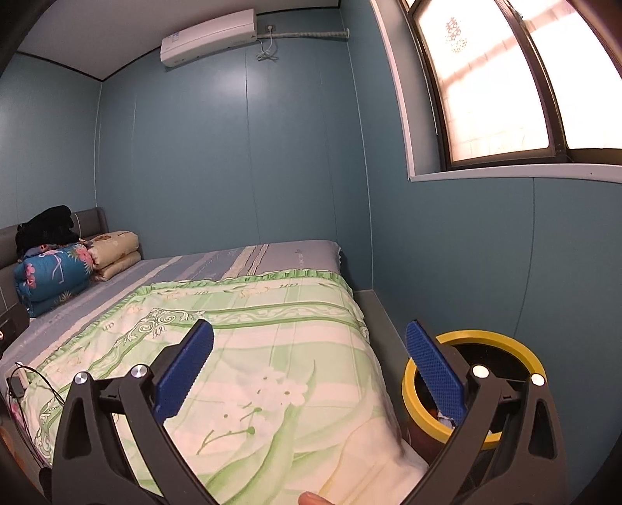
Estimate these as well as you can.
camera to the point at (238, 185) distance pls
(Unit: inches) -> ~68.7 inches
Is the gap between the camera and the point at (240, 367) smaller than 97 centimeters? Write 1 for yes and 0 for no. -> 1
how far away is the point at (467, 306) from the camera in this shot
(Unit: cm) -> ~58.4 centimeters
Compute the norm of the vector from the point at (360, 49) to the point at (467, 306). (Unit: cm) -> ~167.1 centimeters
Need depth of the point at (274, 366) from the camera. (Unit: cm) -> ~43.0 centimeters
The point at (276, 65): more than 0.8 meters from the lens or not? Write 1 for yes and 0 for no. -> 1
